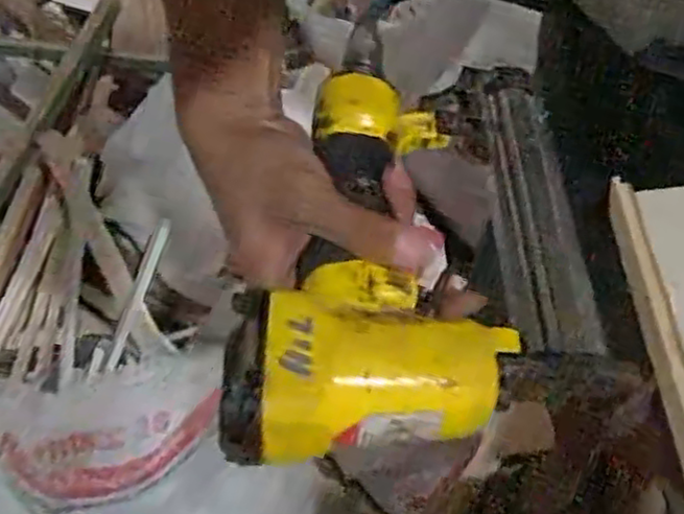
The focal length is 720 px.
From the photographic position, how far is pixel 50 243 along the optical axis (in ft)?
2.774

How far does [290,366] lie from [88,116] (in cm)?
63.1

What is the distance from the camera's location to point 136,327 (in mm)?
784

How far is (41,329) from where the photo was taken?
85.2cm

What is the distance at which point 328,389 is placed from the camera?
274 millimetres

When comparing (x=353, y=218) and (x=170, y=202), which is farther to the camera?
(x=170, y=202)

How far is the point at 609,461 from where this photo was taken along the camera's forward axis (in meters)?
1.097

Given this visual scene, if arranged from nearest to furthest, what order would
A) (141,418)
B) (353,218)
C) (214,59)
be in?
(353,218) < (214,59) < (141,418)

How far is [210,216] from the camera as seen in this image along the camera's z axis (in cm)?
85.3

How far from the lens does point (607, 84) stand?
382 millimetres

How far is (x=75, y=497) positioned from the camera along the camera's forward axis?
81.4 cm

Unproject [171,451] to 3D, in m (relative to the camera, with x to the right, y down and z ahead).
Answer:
(-0.175, 0.206, 0.810)

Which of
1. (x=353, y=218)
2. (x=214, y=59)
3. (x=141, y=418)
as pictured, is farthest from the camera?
(x=141, y=418)

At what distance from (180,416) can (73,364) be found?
0.388ft

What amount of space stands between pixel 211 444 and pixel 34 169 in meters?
0.351

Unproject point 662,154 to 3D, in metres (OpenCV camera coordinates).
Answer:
(0.177, -0.057, 0.373)

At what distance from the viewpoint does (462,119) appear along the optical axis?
404mm

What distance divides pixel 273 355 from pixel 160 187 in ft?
1.931

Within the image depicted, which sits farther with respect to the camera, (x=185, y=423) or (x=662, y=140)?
(x=185, y=423)

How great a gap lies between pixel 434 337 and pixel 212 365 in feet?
1.909

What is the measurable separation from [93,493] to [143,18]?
51.4 cm

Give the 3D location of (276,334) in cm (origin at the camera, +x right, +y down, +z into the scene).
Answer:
(-2.3, 2.9, 27.9)

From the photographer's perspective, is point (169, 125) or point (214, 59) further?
point (169, 125)
